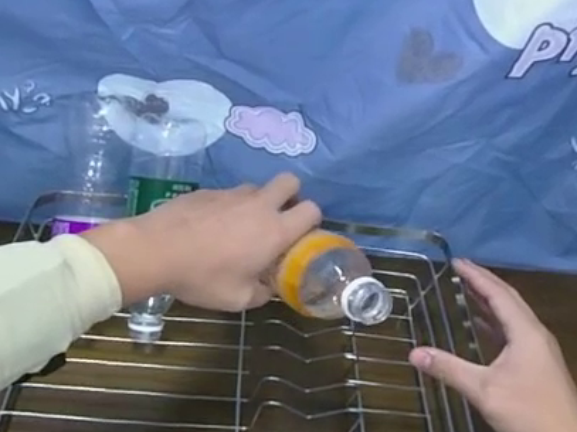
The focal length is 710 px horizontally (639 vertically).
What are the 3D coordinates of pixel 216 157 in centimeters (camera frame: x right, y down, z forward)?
(-7.2, -6.4, 69.7)

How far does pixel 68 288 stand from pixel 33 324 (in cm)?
2.7

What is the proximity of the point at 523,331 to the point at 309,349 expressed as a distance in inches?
9.79

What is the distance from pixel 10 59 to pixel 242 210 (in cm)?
27.8

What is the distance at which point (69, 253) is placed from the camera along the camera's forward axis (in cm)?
38.1

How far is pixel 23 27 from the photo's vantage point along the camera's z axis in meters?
0.539

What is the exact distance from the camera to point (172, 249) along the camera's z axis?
0.435 meters

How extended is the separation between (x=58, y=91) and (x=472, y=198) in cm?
43.7

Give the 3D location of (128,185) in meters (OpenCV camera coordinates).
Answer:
(-0.145, -0.031, 0.640)

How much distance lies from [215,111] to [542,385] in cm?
38.1

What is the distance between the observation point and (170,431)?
0.589 m

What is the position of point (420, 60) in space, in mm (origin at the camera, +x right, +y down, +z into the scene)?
(108, -144, 590)

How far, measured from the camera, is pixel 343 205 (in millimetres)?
733

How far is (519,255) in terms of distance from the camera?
86.3cm

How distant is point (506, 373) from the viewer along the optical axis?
470 millimetres

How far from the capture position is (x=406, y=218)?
2.594ft

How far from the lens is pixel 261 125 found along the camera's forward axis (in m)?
0.673
